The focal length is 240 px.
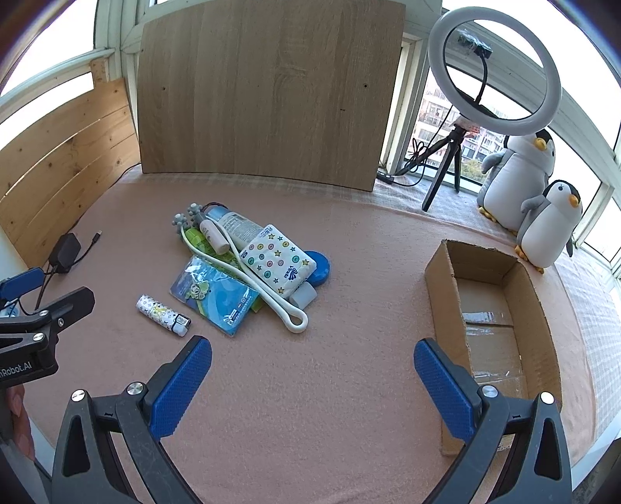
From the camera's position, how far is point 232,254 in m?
0.289

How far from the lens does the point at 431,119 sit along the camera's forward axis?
1.361 ft

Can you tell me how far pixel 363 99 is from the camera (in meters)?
0.331

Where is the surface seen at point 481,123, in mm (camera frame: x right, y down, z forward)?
(307, -262, 291)

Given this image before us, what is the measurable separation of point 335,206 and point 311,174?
93 millimetres

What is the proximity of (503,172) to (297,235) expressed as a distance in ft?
1.609

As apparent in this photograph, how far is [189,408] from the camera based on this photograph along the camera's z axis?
0.589 ft

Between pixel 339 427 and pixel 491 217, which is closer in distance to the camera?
pixel 339 427

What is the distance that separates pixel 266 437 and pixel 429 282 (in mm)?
267

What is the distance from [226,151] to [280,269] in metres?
0.315

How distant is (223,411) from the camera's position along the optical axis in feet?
0.603

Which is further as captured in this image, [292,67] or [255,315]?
[292,67]

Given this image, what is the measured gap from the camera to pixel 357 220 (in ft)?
1.231

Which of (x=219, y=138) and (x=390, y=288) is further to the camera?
(x=219, y=138)

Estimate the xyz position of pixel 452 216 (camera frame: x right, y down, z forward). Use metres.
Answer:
(0.293, -0.109, 0.429)

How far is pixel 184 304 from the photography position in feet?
0.826

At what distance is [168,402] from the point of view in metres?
0.063
